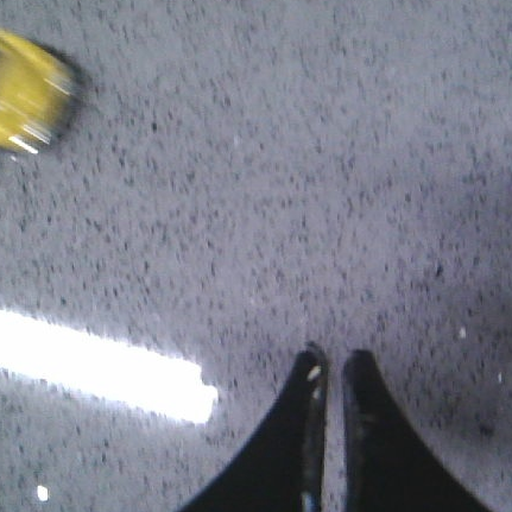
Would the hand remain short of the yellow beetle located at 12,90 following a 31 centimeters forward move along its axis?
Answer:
Nope
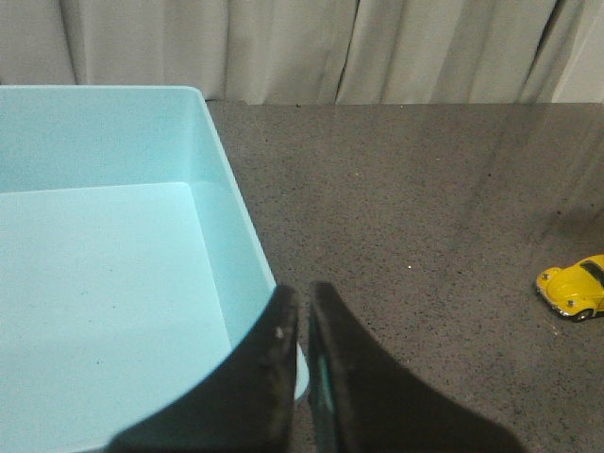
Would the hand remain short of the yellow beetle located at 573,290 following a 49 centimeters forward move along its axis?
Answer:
Nope
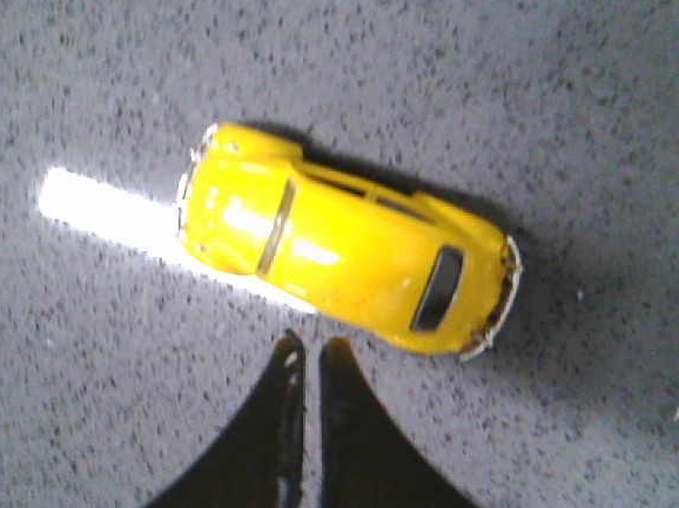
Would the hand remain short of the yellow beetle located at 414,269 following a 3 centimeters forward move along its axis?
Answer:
Yep
